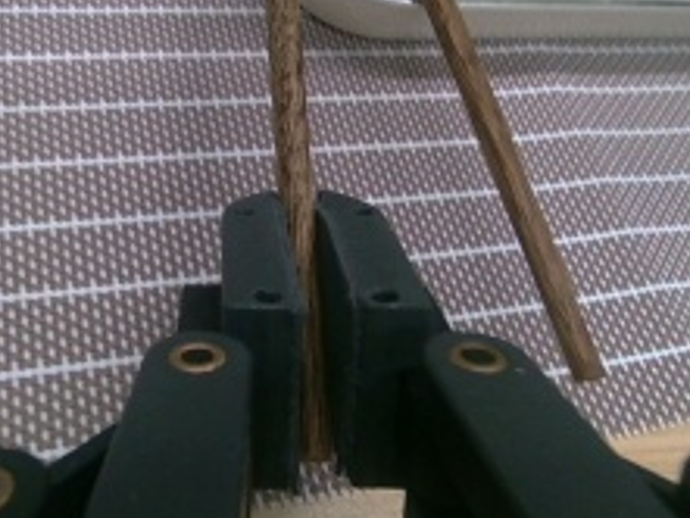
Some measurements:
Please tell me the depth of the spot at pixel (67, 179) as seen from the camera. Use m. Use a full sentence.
The spot at pixel (67, 179) has a depth from the camera of 0.117 metres.
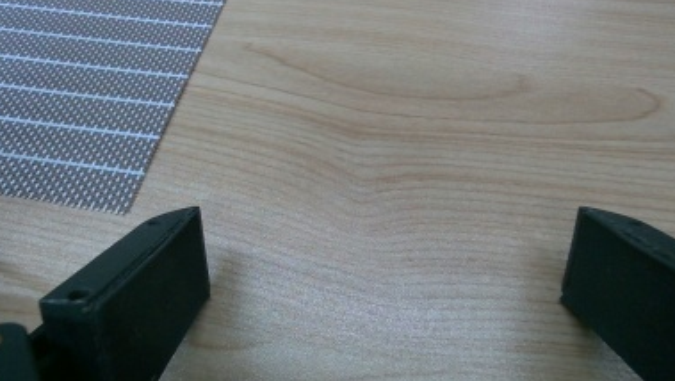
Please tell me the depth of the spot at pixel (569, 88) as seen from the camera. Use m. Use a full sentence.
The spot at pixel (569, 88) has a depth from the camera of 0.125 metres.
